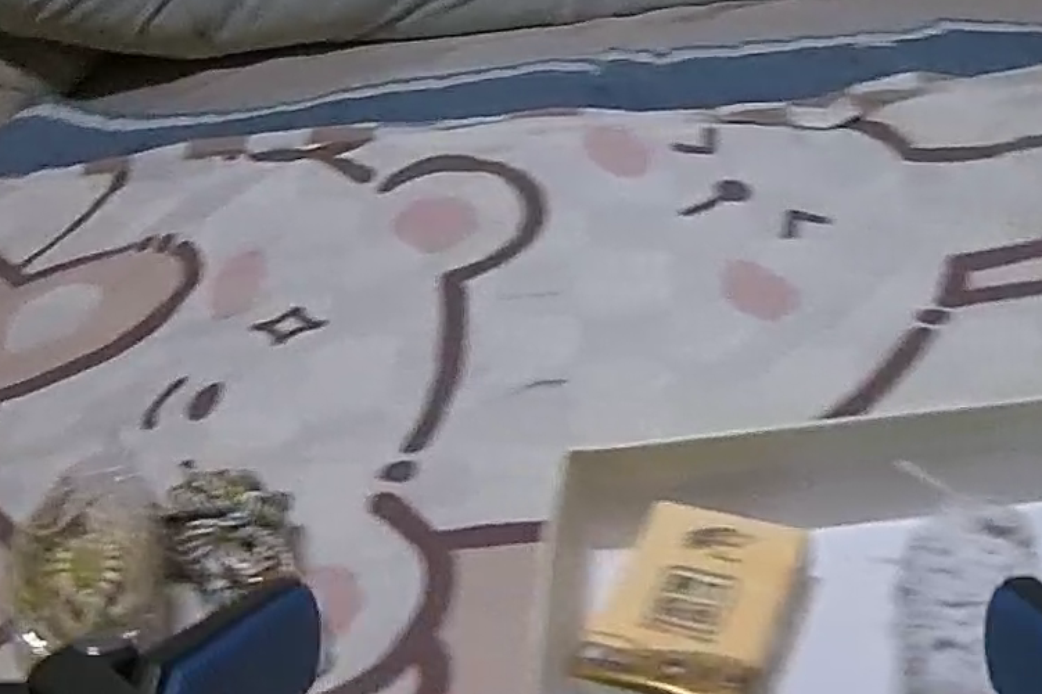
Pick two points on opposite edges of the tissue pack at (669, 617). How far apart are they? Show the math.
True size ≈ 6.1 cm
Edges: (598, 597), (785, 650)
Size in the image = sqrt((785 - 598)^2 + (650 - 597)^2) = 194 px
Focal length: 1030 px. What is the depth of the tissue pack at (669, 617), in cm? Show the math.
Depth = focal length * true size / size in the image = 1030 * 6.1 / 194 = 32.4 cm
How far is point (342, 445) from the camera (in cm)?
41.2
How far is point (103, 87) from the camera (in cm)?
75.6
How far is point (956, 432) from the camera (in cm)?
33.8
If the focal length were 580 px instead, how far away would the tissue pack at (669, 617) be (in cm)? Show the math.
Depth = focal length * true size / size in the image = 580 * 6.1 / 194 = 18.2 cm
